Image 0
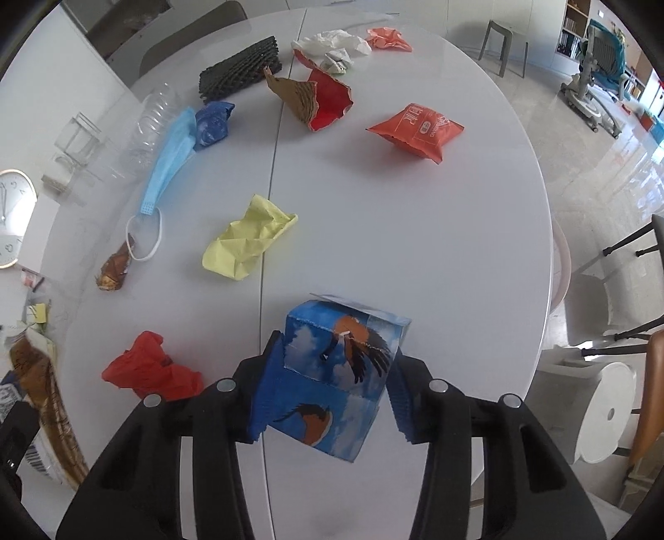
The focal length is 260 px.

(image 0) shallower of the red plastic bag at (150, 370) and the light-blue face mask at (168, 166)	red plastic bag
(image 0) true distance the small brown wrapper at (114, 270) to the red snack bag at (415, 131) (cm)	29
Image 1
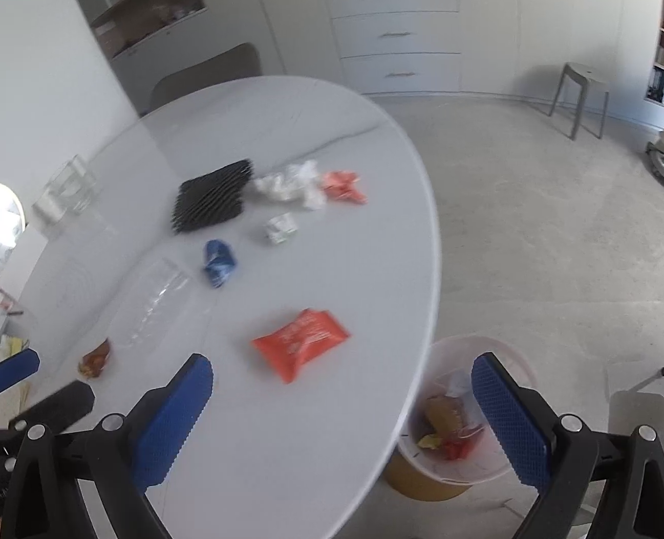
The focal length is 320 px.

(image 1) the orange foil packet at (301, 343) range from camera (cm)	28
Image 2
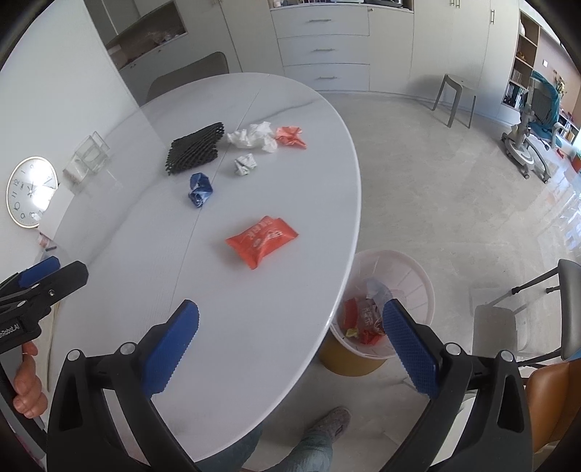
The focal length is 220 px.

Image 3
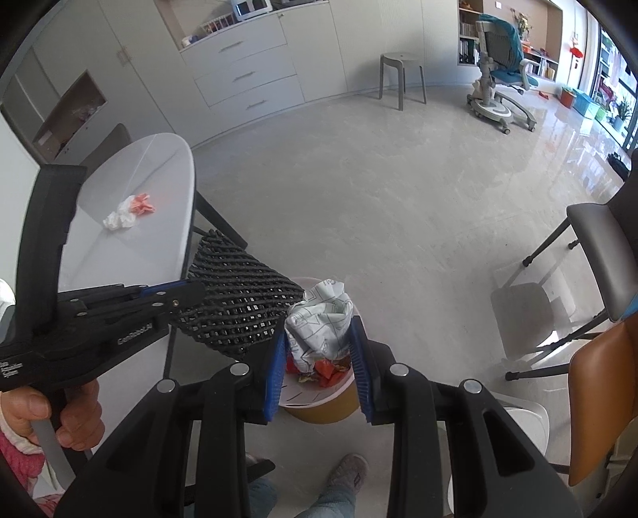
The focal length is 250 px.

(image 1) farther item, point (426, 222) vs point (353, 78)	point (353, 78)
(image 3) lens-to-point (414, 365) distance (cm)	82
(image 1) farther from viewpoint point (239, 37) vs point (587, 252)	point (239, 37)
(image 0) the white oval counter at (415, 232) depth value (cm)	16
